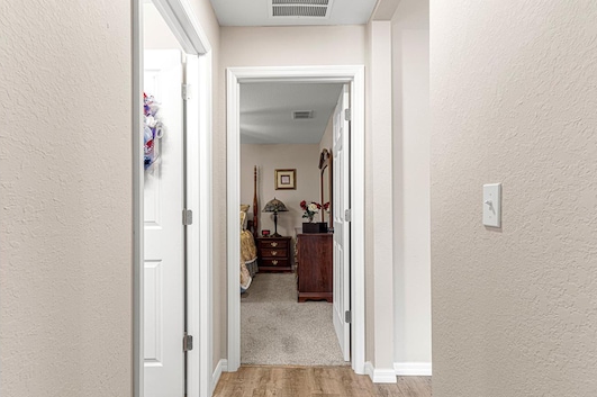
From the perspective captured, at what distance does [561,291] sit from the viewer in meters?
0.74

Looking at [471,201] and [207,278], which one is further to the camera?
[207,278]

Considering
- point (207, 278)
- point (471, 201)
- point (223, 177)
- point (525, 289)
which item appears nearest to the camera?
point (525, 289)

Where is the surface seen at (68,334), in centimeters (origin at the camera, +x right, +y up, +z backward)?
(-50, -29, -83)

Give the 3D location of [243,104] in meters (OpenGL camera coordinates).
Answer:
(-0.66, 1.12, -4.74)

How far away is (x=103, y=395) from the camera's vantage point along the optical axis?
1.00m

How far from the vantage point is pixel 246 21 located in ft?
8.63

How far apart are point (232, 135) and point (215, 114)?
0.80 ft

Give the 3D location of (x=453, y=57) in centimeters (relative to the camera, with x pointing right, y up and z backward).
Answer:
(46, 42, -122)

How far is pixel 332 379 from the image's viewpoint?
2.52 m

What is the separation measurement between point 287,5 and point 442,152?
5.29 feet

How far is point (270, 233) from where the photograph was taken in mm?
7156

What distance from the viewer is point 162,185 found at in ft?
7.07

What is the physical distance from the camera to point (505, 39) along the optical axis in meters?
0.93

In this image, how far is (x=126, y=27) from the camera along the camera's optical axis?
114cm

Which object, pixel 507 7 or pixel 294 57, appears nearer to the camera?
pixel 507 7

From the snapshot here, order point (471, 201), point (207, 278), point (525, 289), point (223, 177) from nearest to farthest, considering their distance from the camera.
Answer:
1. point (525, 289)
2. point (471, 201)
3. point (207, 278)
4. point (223, 177)

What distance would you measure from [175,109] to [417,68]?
156cm

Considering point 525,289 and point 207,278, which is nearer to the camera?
point 525,289

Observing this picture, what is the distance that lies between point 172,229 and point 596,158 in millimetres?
1902

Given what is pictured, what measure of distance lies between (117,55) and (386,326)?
215 cm

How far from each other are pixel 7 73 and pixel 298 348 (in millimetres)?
2826

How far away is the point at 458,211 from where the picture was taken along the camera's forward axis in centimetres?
119
